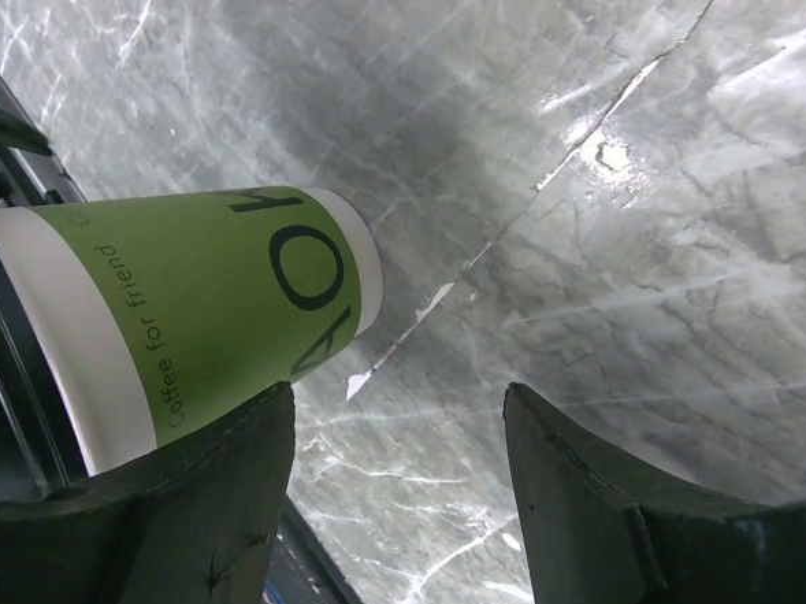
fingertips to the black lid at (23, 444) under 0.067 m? no
